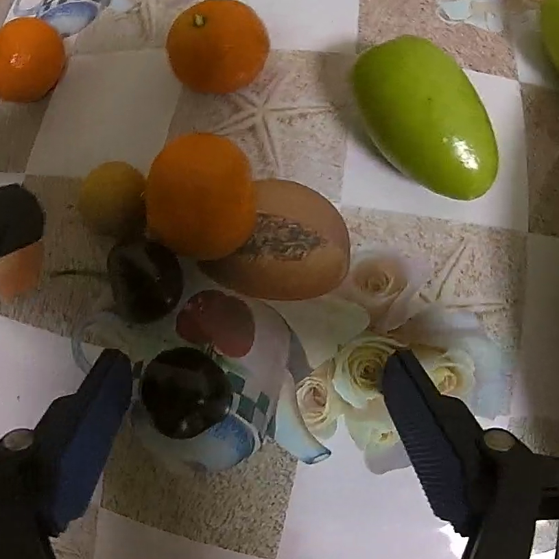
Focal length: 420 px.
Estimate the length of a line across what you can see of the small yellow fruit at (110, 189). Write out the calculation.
Actual size ≈ 2.5 cm
Endpoints: (110, 235), (111, 161)
Size in the image = √((111 − 110)² + (235 − 161)²) = 74 px
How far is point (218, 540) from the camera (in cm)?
11.7
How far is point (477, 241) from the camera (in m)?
0.123
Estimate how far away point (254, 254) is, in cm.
13.6
